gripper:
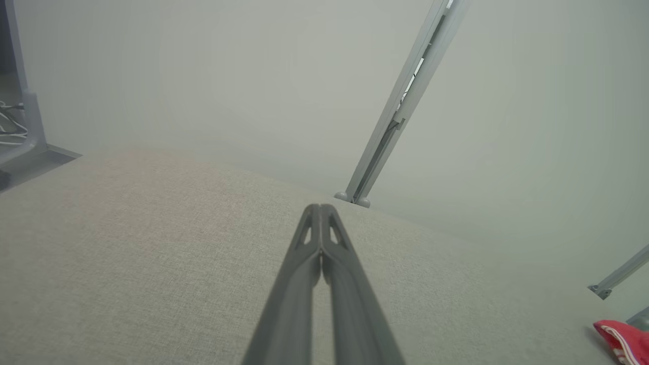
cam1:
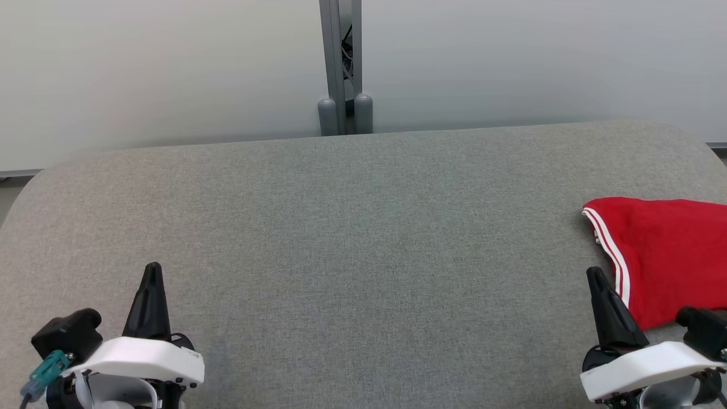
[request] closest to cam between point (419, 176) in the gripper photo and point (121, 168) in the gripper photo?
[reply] point (121, 168) in the gripper photo
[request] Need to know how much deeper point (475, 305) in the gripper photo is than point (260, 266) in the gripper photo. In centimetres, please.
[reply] 6.1
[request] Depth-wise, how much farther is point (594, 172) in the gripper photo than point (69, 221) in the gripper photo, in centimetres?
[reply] 44.3
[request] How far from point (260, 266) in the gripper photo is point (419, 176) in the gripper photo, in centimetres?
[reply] 60.9
